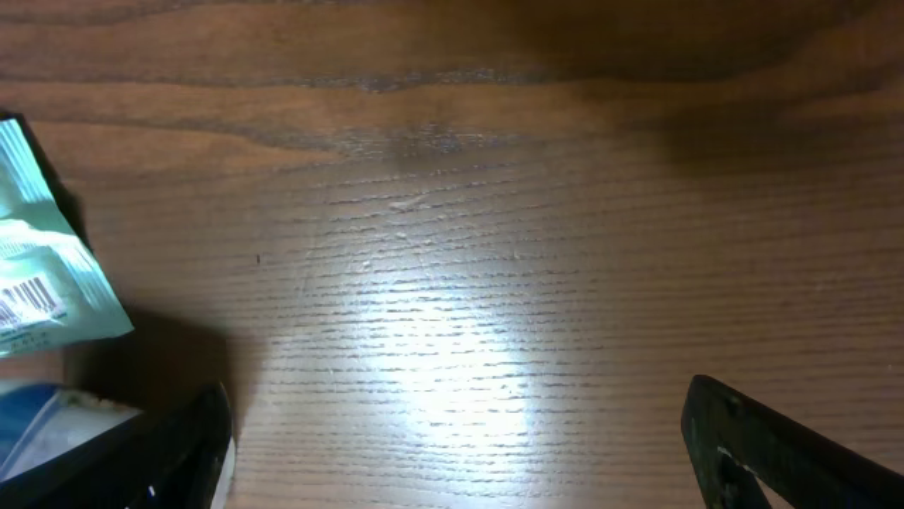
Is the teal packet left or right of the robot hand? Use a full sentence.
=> Horizontally, the teal packet is offset from the gripper to the left.
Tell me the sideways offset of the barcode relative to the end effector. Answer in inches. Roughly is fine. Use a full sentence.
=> The lateral move that lines the hand up with the barcode is 6 in left.
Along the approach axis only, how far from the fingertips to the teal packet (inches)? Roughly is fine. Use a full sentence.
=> Along the tool axis, the teal packet sits beyond the tool tip by 3 in.
